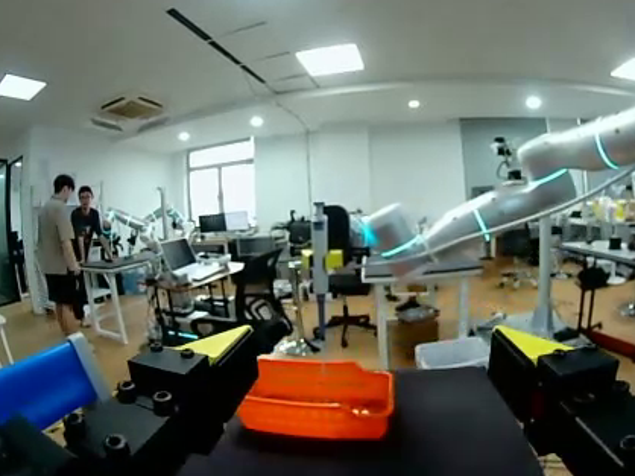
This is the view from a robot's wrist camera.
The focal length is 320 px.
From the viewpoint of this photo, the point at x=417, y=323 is 221.6 cm away.
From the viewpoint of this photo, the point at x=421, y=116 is 475.4 cm away.
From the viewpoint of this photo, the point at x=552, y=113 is 410.4 cm away.
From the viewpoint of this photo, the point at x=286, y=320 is 191.7 cm away.
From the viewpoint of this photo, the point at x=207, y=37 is 221.6 cm away.
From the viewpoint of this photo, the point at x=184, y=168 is 602.8 cm away.
